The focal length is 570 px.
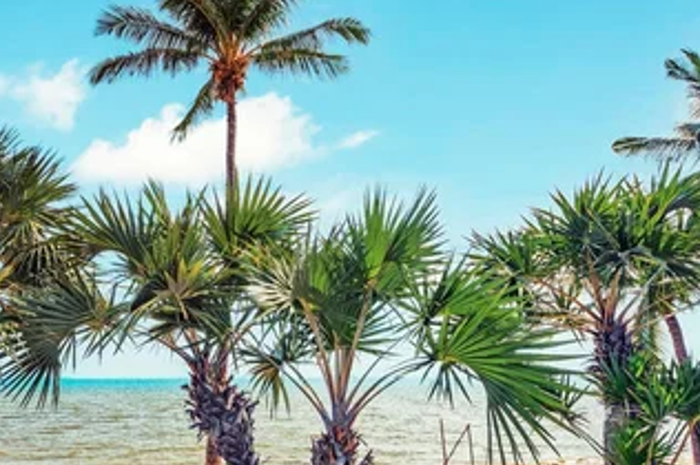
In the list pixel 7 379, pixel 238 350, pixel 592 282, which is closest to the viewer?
pixel 7 379

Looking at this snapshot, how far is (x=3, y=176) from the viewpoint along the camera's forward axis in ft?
21.4

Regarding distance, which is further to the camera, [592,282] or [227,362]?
[592,282]

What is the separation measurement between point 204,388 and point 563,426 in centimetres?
378

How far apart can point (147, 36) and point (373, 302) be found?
8.17m

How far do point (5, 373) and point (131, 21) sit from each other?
311 inches

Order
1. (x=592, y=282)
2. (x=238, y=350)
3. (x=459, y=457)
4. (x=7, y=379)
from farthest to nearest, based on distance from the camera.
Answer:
(x=459, y=457), (x=592, y=282), (x=238, y=350), (x=7, y=379)

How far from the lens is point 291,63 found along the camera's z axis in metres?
12.2

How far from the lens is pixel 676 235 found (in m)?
7.24

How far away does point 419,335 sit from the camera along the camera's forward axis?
583 cm

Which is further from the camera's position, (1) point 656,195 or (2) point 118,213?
(1) point 656,195

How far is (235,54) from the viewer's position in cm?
1143

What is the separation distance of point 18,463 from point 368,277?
16807 mm

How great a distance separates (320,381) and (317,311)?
1.44 metres

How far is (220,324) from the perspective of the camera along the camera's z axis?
607 centimetres

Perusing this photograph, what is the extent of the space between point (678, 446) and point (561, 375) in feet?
9.92

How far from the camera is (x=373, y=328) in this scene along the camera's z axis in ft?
20.7

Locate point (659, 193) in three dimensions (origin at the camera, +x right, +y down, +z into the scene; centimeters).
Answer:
(341, -41, 748)

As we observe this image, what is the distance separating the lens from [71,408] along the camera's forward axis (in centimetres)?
4484

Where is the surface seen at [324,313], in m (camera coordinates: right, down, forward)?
(-0.30, 0.84, 5.92)

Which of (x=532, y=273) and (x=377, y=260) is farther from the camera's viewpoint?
(x=532, y=273)

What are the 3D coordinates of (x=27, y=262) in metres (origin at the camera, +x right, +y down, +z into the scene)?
(-4.28, 0.39, 6.88)

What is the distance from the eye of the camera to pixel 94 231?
19.3 ft
